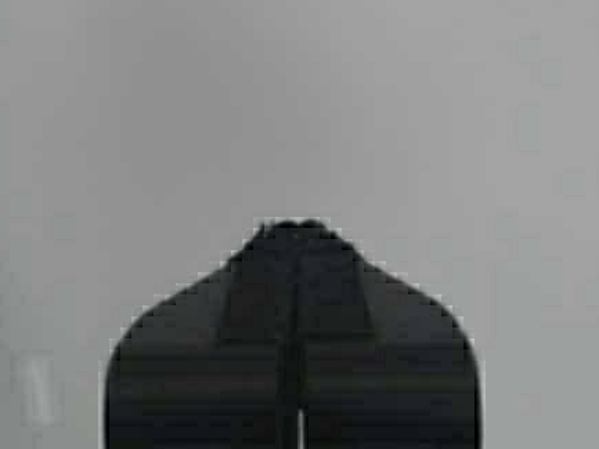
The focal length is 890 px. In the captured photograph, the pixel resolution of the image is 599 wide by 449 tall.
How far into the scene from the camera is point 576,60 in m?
0.430

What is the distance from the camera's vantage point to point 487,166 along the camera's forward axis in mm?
451

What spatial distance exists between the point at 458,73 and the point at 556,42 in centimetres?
5.0

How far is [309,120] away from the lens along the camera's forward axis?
0.464 m

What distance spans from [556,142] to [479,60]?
0.058 m

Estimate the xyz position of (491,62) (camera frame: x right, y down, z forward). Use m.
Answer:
(0.093, -0.079, 0.431)

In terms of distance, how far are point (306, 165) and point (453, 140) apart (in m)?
0.079

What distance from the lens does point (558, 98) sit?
43.5cm

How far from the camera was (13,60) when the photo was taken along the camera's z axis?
51.2 centimetres

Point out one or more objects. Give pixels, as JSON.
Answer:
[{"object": "white wall", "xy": [130, 93]}]

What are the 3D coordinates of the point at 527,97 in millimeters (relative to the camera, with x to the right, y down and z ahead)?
(112, -63, 435)

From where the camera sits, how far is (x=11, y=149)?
0.539 m

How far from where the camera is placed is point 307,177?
0.476 metres

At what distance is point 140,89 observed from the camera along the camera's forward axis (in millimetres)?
474
